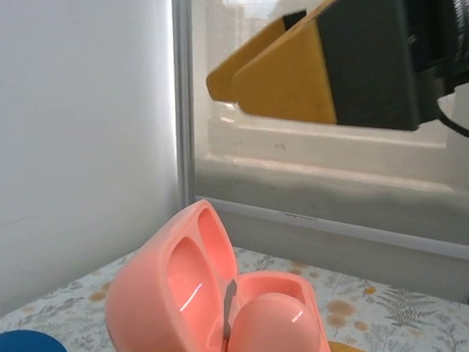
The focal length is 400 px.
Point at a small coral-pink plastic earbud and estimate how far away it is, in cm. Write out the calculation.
Location: (274, 344)
Opposite edges: (228, 347), (319, 347)
Size in the image = 319 - 228 = 91 px
Real size ≈ 1.5 cm
Distance from the camera = focal length · real size / size in the image = 400 · 1.5 / 91 = 6.6 cm
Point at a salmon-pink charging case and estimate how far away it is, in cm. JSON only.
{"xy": [165, 296], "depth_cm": 5.6}
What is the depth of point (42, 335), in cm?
53.2
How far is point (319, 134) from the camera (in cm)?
85.1
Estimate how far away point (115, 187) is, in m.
0.82
